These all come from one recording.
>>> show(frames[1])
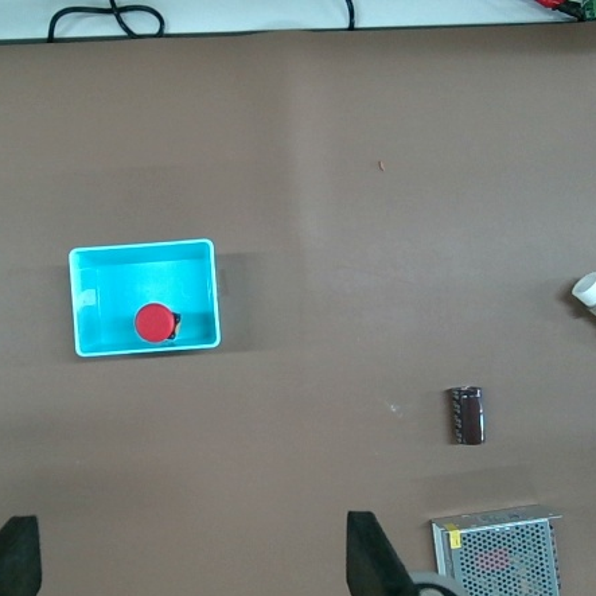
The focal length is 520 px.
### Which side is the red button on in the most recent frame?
left

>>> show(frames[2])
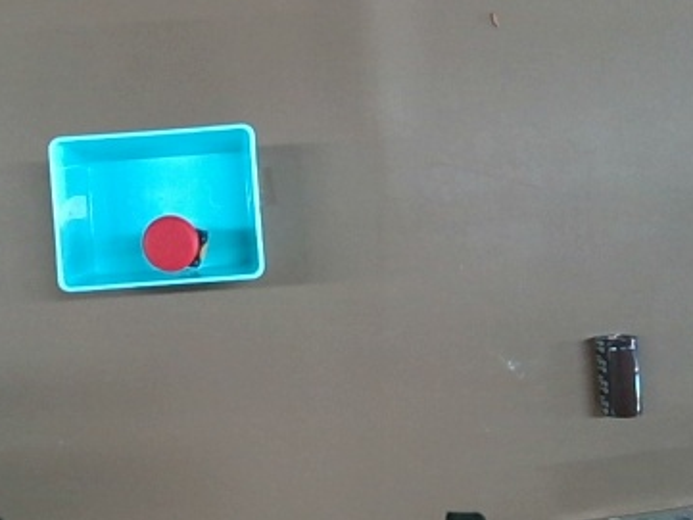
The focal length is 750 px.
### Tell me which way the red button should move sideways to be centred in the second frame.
right

